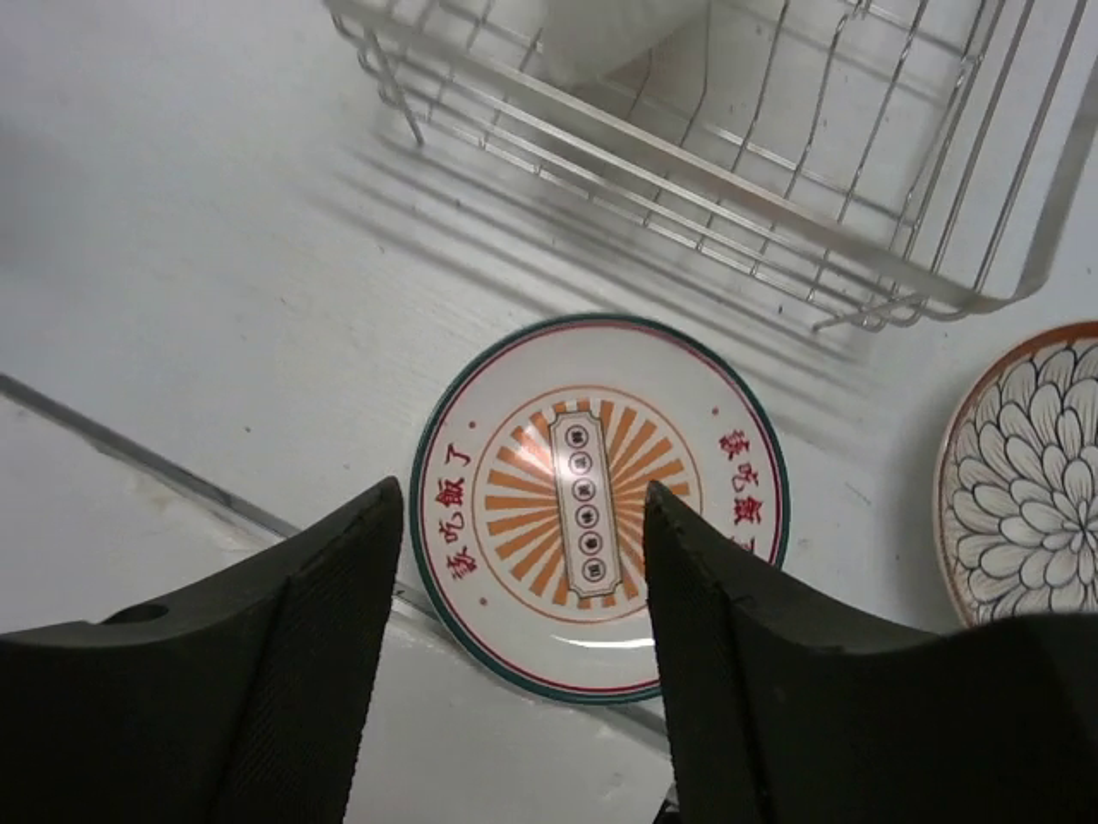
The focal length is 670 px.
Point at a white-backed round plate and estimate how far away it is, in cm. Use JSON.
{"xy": [542, 447], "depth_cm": 32.8}
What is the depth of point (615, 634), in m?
0.314
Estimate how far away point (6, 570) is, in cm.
30.0
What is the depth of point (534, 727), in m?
0.306
